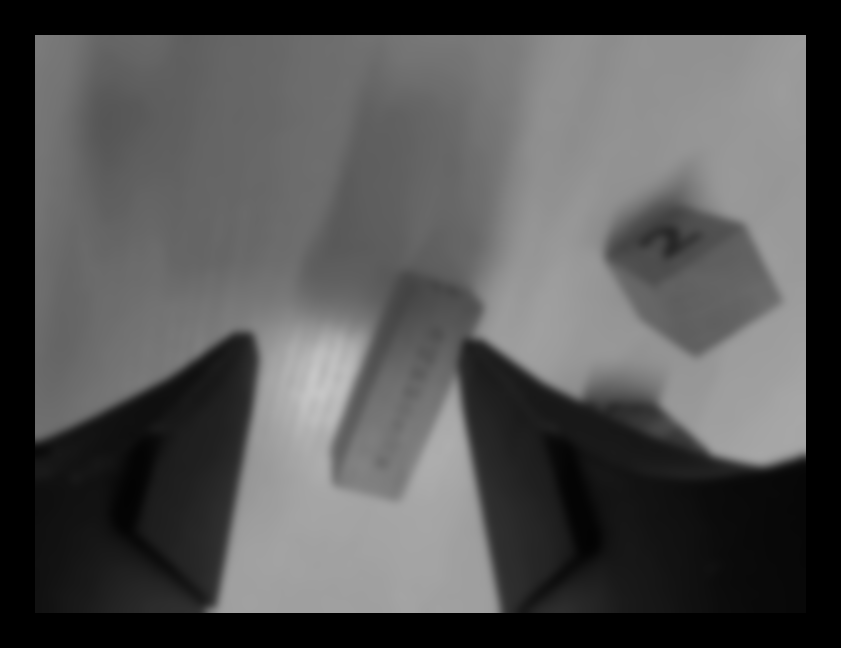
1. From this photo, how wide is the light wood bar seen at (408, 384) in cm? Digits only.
2.9
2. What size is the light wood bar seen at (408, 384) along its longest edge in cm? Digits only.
7.6
